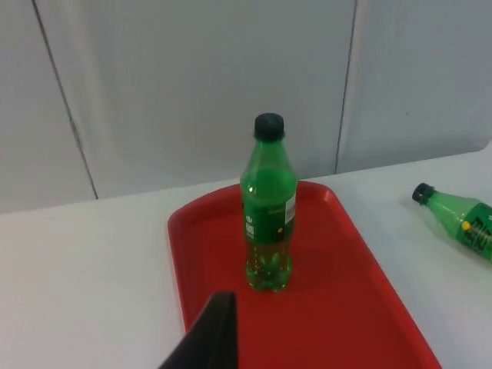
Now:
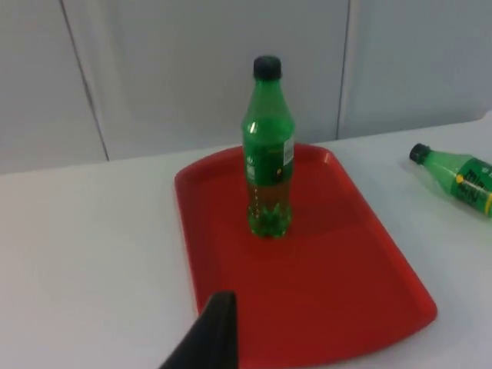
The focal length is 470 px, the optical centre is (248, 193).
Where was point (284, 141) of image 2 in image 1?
[286, 201]
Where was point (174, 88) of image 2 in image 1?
[166, 126]
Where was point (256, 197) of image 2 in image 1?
[255, 254]
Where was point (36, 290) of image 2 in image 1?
[23, 356]
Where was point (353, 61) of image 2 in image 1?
[353, 95]
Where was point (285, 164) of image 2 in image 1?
[287, 222]
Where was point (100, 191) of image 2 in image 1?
[89, 234]
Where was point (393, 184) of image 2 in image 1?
[396, 226]
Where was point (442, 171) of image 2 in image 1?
[447, 214]
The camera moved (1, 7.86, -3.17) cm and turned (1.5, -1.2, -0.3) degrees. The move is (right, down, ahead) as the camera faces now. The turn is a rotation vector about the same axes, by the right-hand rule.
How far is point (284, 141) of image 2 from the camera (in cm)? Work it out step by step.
In image 1: (286, 201)
Lens distortion: small
Corrected for the turn = (286, 201) rotated by (-1.5, 1.2, 0.3) degrees = (296, 214)
Disparity in y = 214 - 141 = 73 px
Pixels from centre = 214 - 193 = 21 px
Depth = (focal length * move down - pixels from centre * move ahead) / disparity = (470 * 7.86 - 21 * (-3.17)) / 73 = (3694.2 - (-66.57)) / 73 = 3760.77 / 73 = 51.5 cm
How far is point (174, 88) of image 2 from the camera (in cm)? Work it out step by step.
In image 1: (166, 126)
Lens distortion: small
Corrected for the turn = (166, 126) rotated by (-1.5, 1.2, 0.3) degrees = (177, 138)
Disparity in y = 138 - 88 = 50 px
Pixels from centre = 138 - 193 = -55 px
Depth = (focal length * move down - pixels from centre * move ahead) / disparity = (470 * 7.86 - (-55) * (-3.17)) / 50 = (3694.2 - 174.35) / 50 = 3519.85 / 50 = 70.4 cm
